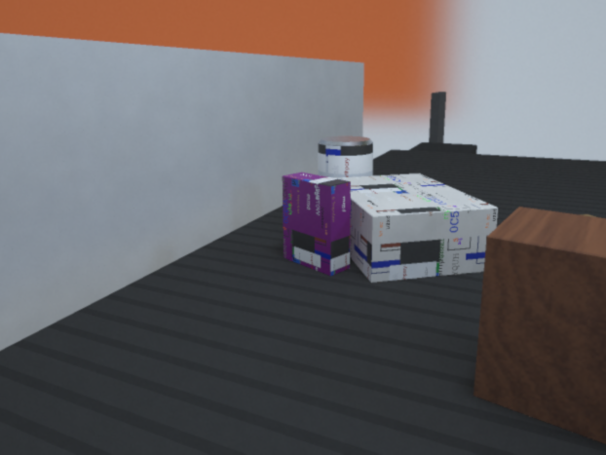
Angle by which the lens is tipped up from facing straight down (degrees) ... 72 deg
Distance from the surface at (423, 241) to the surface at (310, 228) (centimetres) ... 11.0 centimeters
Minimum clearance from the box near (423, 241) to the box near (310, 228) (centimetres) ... 0.9 centimeters
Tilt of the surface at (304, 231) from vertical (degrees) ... 0 deg
